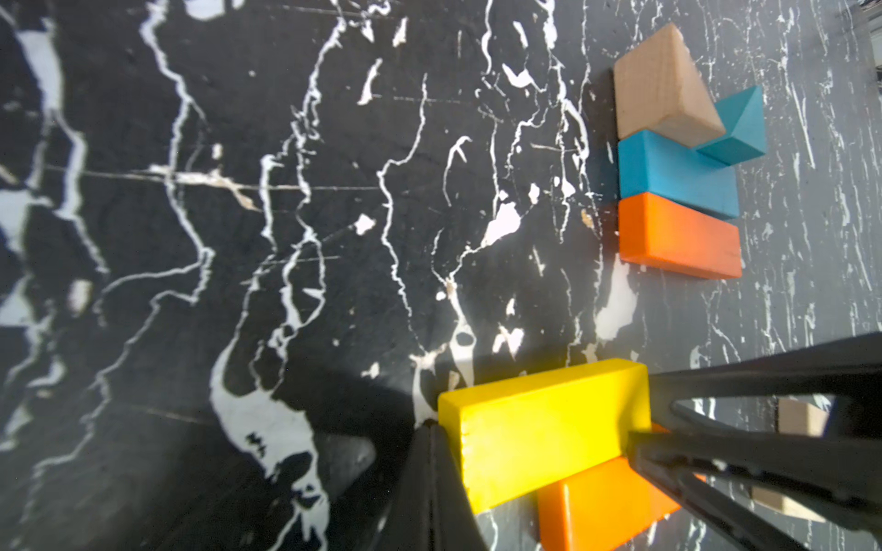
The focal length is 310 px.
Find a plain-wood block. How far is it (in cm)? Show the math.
Pixel: (663, 96)
Endpoints: (633, 49), (675, 141)
Size in pixels = sqrt((675 - 633)**2 + (141 - 49)**2) = 101 px
Physical size ~ 4.8 cm
Distance from the camera = focal length * physical size / size in pixels = 310 * 4.8 / 101 = 14.7 cm
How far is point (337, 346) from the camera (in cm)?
9.1
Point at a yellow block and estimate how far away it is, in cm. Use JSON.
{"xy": [531, 429], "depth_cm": 8.7}
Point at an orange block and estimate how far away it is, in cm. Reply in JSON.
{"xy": [672, 238], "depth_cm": 14.6}
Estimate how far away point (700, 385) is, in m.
0.106
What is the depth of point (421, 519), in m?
0.058
